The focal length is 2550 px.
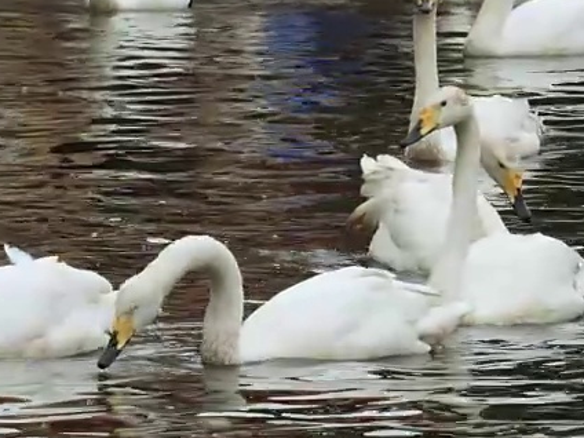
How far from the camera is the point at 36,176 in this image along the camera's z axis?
15565mm

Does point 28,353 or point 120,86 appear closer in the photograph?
point 28,353

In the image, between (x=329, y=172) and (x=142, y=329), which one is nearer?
(x=142, y=329)

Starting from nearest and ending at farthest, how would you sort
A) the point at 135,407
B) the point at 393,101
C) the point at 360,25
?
1. the point at 135,407
2. the point at 393,101
3. the point at 360,25

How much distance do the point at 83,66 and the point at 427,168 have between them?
508 centimetres

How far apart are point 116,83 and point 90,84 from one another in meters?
0.21

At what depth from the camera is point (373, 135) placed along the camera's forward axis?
57.0 feet

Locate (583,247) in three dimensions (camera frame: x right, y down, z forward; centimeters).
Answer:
(152, 15, 1332)

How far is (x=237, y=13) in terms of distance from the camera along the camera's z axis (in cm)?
2477

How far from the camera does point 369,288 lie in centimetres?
1110

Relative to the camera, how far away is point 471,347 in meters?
11.3

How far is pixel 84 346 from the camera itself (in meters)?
11.1

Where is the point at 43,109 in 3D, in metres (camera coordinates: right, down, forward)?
(-1.79, -0.79, 18.39)

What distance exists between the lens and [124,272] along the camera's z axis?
12.6 metres

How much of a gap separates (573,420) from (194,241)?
182 cm

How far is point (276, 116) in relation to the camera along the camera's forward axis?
18.1 meters

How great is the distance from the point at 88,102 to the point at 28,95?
62cm

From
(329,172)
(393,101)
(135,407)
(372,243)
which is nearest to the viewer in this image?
(135,407)

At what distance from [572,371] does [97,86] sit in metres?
9.40

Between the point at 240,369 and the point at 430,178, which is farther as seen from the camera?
the point at 430,178

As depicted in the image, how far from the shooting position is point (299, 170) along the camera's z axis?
52.1ft

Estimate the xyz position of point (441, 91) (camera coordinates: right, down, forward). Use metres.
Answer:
(0.72, -0.61, 12.28)

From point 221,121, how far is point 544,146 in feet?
7.66
